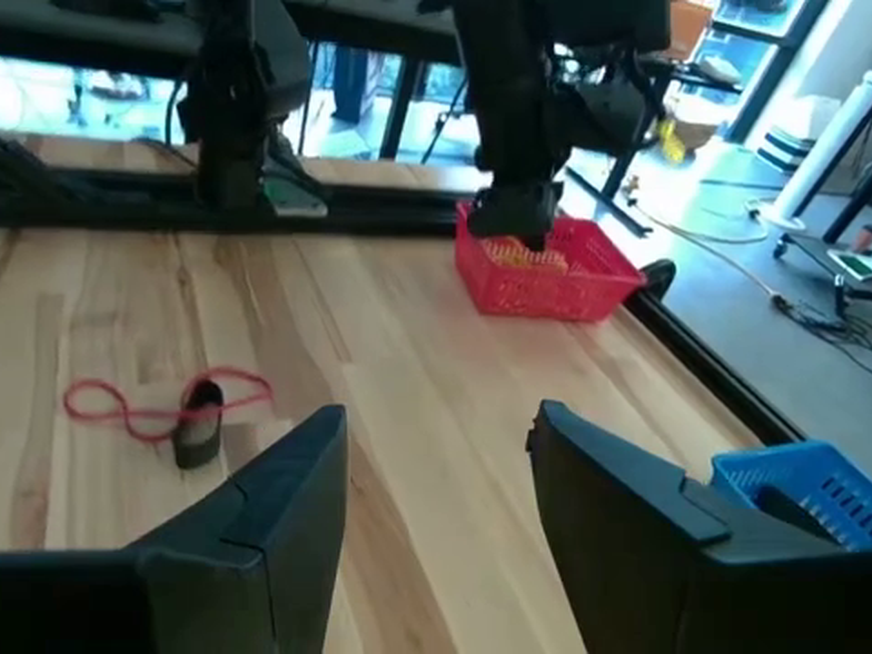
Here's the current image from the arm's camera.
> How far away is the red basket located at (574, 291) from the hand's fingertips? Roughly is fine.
43 cm.
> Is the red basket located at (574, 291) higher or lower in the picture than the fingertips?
Higher.
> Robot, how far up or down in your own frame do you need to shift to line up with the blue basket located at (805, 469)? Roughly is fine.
17 cm down.
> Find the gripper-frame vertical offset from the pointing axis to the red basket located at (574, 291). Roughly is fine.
9 cm down.
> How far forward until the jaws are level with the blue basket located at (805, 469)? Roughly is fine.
23 cm.
